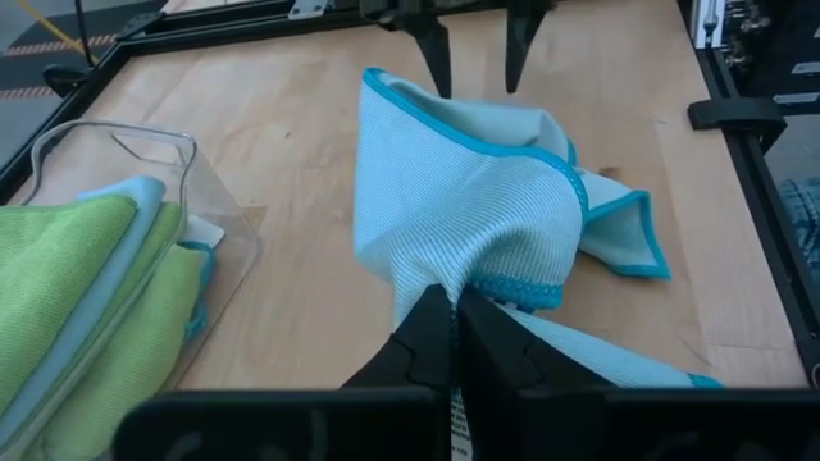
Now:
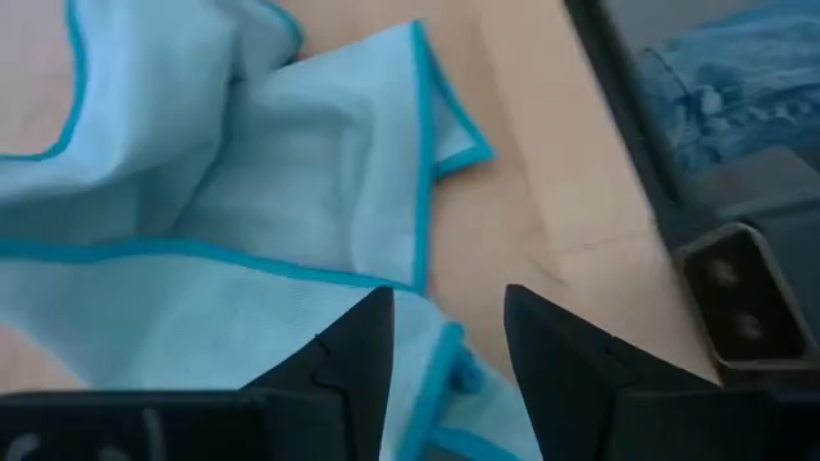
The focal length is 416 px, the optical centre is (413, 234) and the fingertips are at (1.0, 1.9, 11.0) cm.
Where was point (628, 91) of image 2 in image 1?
[784, 247]
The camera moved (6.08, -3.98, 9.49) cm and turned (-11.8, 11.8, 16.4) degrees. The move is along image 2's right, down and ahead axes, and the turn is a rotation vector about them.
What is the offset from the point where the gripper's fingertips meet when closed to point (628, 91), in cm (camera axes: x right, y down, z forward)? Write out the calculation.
In image 1: (784, 247)
Lens distortion: small, but the shift is too small to rely on once the turn is undone
Estimated depth ≈ 19.6 cm
Right of the camera = (x − centre x) × depth ÷ focal length = (628 − 413) × 19.6 ÷ 416 = 10.1 cm
Down from the camera = (y − centre y) × depth ÷ focal length = (91 − 234) × 19.6 ÷ 416 = -6.7 cm
Offset = (right, down, depth) − fingertips = (10.1, -6.7, 19.6) − (1.0, 1.9, 11.0) = (9.1, -8.6, 8.6) cm
Between the fingers? no
